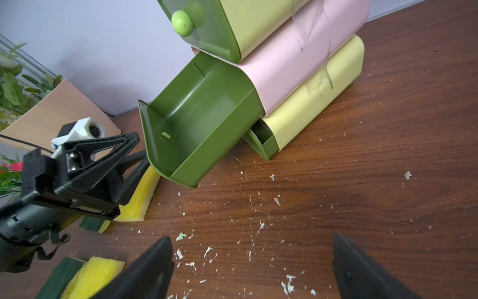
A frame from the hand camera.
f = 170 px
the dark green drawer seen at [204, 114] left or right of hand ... left
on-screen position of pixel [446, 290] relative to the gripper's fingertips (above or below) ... below
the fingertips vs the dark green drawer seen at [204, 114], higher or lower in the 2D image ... lower
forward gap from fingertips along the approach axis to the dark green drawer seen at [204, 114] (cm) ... 22.7
